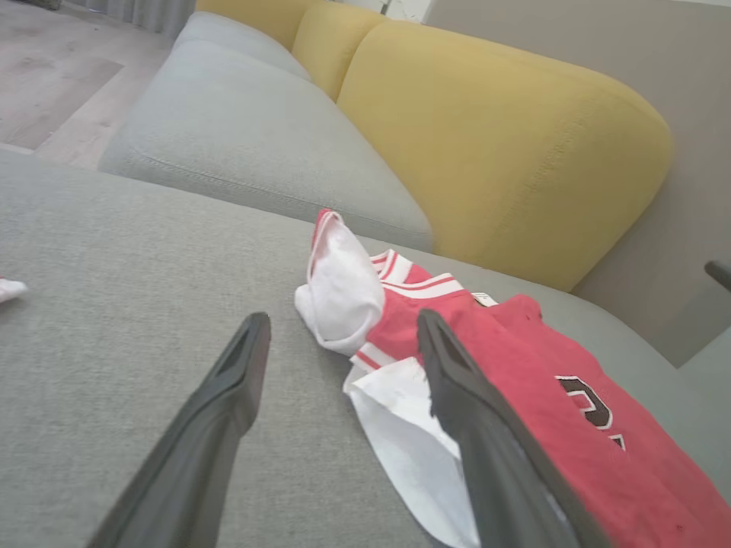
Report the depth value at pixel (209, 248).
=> 292 millimeters
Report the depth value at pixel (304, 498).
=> 169 millimeters
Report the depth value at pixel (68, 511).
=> 126 millimeters
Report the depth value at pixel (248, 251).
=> 312 millimeters
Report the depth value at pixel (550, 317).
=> 484 millimeters
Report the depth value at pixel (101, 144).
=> 1119 millimeters
